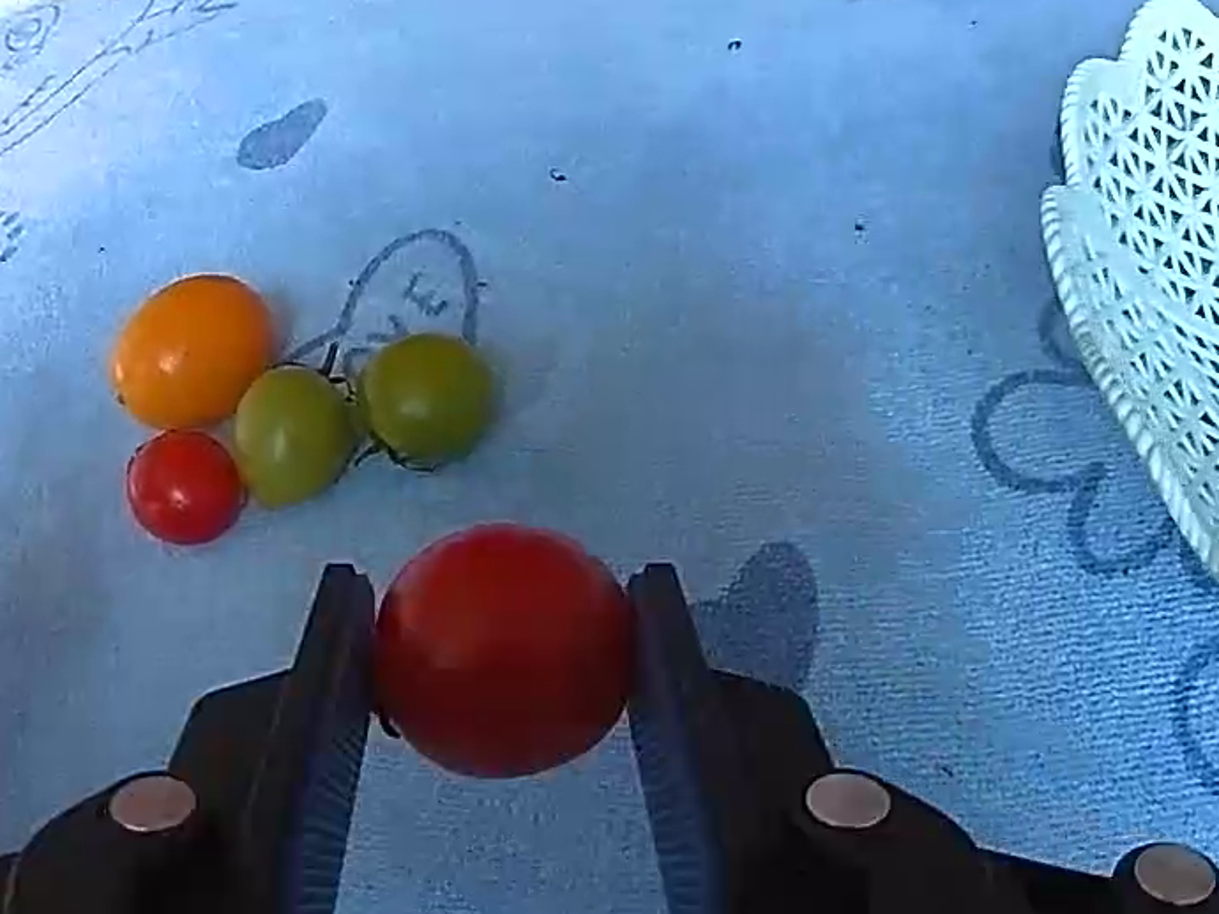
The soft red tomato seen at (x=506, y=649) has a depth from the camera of 11 cm.
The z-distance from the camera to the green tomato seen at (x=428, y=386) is 23 cm.
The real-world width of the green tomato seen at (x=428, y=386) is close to 3 cm.
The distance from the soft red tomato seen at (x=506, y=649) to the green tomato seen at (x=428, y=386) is 13 cm.
